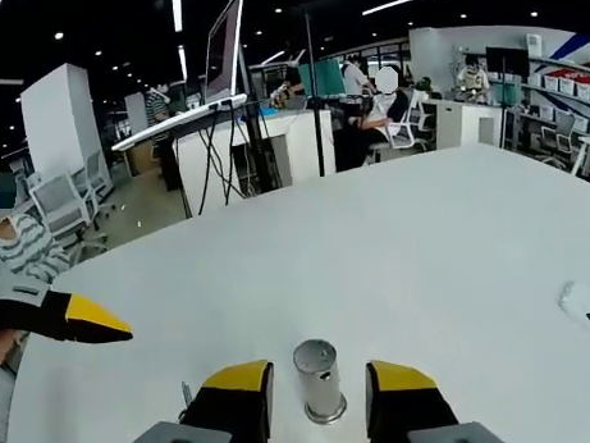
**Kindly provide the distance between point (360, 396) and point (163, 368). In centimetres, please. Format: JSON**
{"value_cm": 15.1}

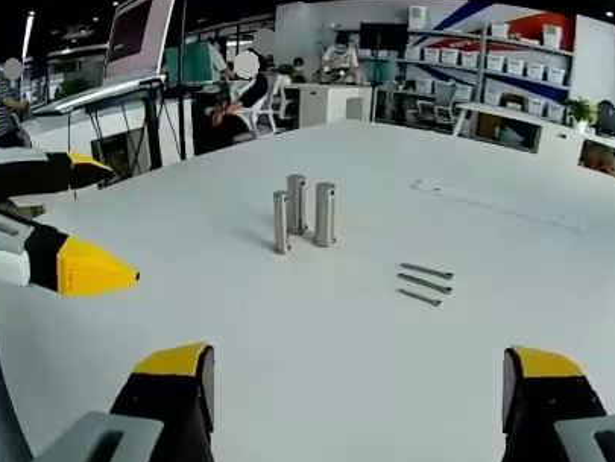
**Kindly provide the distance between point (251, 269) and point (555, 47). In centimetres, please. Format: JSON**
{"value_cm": 535.8}

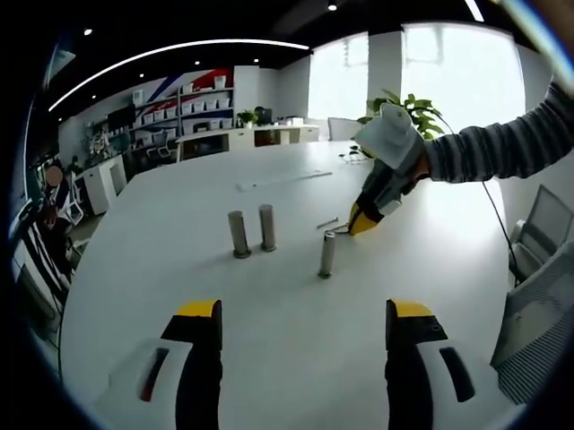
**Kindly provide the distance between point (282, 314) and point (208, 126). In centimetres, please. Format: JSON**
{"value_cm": 511.0}

